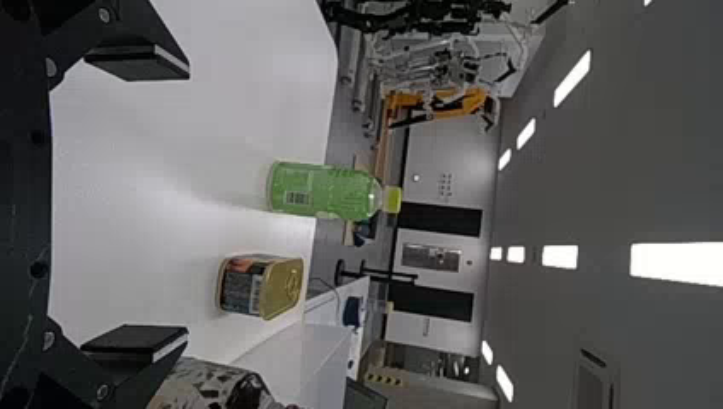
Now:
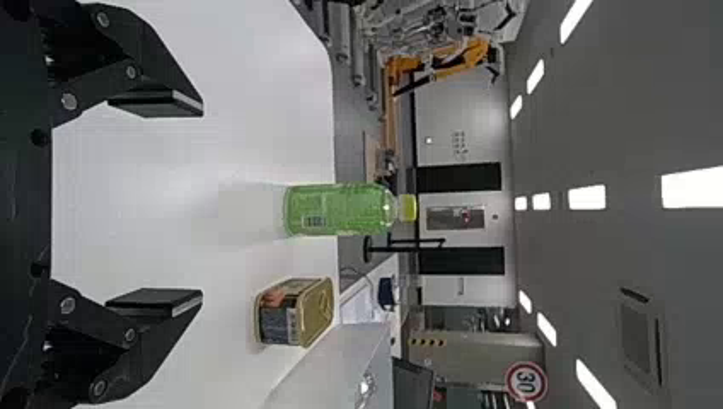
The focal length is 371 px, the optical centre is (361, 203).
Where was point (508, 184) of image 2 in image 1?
[487, 233]
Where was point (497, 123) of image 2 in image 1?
[484, 172]
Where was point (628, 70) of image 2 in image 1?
[612, 141]
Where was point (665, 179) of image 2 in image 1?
[635, 248]
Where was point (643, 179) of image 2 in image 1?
[616, 245]
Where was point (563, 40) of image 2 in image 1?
[556, 103]
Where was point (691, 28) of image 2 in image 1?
[671, 112]
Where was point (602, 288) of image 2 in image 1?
[564, 348]
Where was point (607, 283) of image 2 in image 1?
[569, 343]
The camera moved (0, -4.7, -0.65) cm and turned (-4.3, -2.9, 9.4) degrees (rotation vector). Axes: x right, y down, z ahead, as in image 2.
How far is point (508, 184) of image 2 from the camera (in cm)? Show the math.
Same point in image 1: (487, 233)
Lens distortion: small
With the camera's turn undone = (487, 233) rotated by (4.3, 2.9, -9.4) degrees = (509, 183)
Shift in x = 509 - 508 = 1 px, too small to triangulate
Depth ≈ 923.2 cm
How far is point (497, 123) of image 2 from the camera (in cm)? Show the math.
Same point in image 1: (484, 172)
Lens distortion: small
With the camera's turn undone = (484, 172) rotated by (4.3, 2.9, -9.4) degrees = (497, 121)
Shift in y = 121 - 123 = -2 px, too small to triangulate
Depth ≈ 913.4 cm
